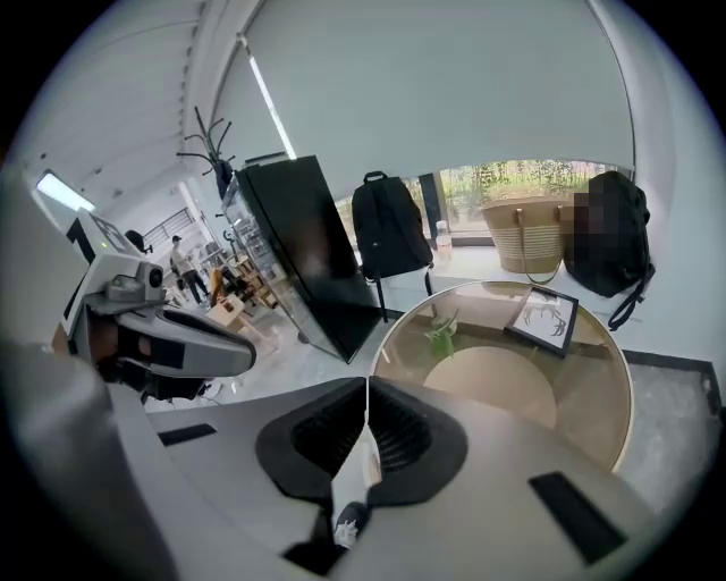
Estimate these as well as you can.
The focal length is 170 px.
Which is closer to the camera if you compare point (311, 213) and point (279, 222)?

Point (279, 222).

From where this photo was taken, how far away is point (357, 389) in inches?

3.9 inches.

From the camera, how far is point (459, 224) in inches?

36.6 inches.

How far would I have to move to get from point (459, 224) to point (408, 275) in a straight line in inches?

18.8 inches.

